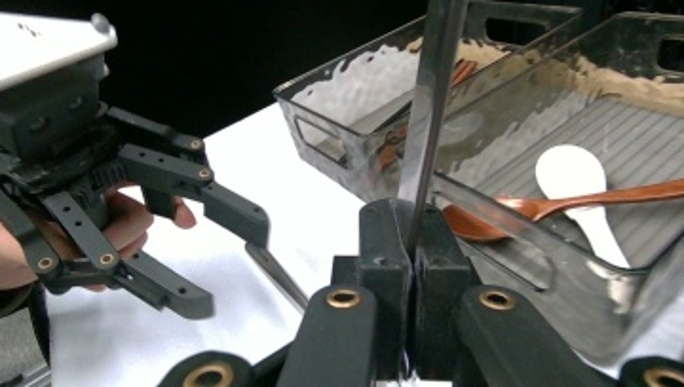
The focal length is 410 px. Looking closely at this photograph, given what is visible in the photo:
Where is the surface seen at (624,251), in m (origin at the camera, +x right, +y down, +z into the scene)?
(0.177, 0.036, 0.251)

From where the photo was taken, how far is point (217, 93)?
0.780m

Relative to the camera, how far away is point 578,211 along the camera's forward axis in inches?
10.39

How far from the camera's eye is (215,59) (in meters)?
0.759

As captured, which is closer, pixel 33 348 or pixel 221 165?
pixel 221 165

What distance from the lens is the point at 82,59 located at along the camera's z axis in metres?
0.198

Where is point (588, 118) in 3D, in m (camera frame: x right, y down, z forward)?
(0.222, -0.068, 0.364)

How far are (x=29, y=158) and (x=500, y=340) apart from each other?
0.225 m

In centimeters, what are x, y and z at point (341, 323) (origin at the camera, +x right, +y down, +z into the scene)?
(0.0, 2.0, 6.3)

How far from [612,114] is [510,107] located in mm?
120

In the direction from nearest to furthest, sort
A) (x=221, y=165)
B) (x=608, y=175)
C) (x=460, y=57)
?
(x=608, y=175) → (x=221, y=165) → (x=460, y=57)

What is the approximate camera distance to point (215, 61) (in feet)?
2.495

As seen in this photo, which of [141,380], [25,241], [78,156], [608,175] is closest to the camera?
[25,241]

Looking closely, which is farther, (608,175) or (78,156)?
(608,175)

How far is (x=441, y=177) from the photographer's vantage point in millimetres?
232

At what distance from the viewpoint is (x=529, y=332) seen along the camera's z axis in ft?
0.200

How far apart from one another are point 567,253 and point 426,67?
0.457 ft

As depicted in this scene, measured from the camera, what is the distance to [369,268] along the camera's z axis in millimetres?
77

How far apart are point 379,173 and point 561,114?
182 millimetres

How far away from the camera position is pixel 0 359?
119.5 cm

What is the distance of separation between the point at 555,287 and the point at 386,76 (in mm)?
328

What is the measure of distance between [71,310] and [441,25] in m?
0.386

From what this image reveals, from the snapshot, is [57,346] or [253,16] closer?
[57,346]
